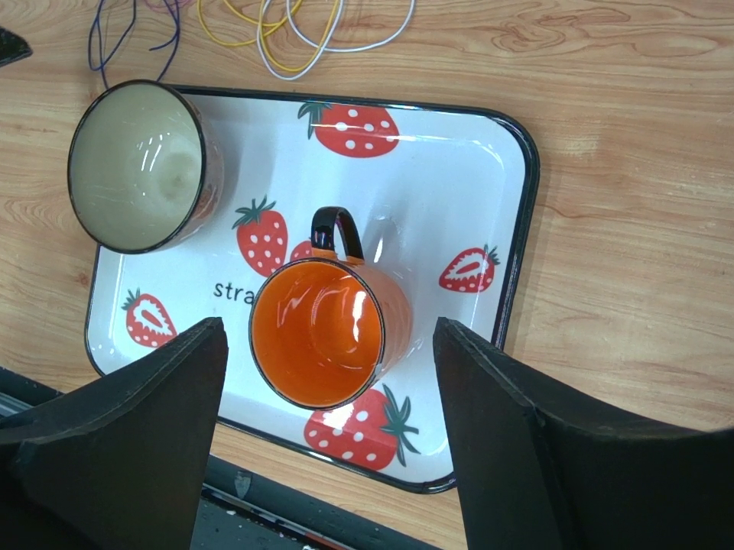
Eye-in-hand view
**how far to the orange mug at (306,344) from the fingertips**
20.7 centimeters

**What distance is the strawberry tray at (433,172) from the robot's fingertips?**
23.0 centimeters

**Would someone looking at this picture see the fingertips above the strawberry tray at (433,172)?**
no

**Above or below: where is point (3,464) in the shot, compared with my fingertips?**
below

